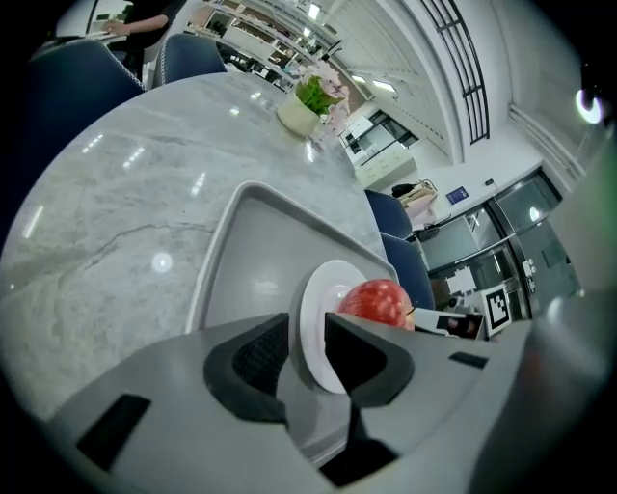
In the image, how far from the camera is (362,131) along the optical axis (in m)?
4.12

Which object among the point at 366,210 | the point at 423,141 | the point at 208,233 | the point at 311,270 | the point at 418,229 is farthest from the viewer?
the point at 423,141

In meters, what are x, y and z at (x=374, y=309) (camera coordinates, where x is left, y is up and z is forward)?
(-0.063, -0.060, 0.123)

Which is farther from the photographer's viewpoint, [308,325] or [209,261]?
[308,325]

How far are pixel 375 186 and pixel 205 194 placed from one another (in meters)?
4.18

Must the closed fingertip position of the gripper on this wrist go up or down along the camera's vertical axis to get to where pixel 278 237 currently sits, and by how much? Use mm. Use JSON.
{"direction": "up", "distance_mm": 61}

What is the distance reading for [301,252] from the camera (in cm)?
16.3

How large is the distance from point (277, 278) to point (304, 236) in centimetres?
6.6

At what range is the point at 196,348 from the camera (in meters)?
0.05

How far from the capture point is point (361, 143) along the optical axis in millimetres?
4284

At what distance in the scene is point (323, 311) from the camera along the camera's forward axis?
138 millimetres

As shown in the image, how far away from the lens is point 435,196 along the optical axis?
2.34 m

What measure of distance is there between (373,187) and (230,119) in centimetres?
407.8

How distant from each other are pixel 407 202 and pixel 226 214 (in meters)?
3.41

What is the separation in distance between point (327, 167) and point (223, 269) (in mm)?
395

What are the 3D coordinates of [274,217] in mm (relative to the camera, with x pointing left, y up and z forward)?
(36, 30, 156)

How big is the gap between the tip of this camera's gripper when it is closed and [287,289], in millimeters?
36

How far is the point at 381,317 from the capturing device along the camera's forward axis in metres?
0.12

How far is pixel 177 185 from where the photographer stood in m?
0.11

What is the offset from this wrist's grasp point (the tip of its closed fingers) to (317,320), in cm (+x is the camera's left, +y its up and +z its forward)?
(-0.2, -1.8, 1.7)

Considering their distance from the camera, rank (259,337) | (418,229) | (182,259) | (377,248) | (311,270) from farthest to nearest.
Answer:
(418,229), (377,248), (311,270), (182,259), (259,337)

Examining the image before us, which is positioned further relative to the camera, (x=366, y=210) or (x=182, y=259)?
(x=366, y=210)

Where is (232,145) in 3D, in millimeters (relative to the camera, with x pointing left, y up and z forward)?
(111, 149, 179)

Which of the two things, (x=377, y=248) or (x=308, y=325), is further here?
(x=377, y=248)

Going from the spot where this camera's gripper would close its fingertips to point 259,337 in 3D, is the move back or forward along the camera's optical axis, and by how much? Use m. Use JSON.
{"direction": "back", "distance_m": 0.038}

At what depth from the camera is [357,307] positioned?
0.425 ft

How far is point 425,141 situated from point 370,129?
2.00 meters
